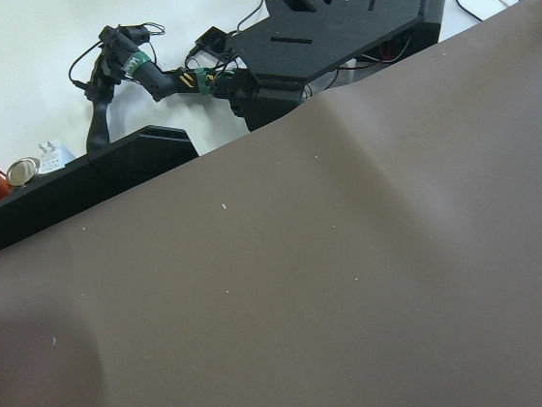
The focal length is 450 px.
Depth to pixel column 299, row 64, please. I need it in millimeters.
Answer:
Approx. 530 millimeters.
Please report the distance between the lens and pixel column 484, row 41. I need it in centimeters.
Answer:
Approx. 52.6 centimeters.
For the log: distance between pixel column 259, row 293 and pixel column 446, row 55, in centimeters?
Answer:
Approx. 34.7 centimeters.
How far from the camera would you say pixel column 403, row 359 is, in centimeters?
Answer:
Approx. 38.1 centimeters.
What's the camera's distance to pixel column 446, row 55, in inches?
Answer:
Approx. 20.7 inches.
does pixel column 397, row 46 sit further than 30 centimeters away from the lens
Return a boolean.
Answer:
True
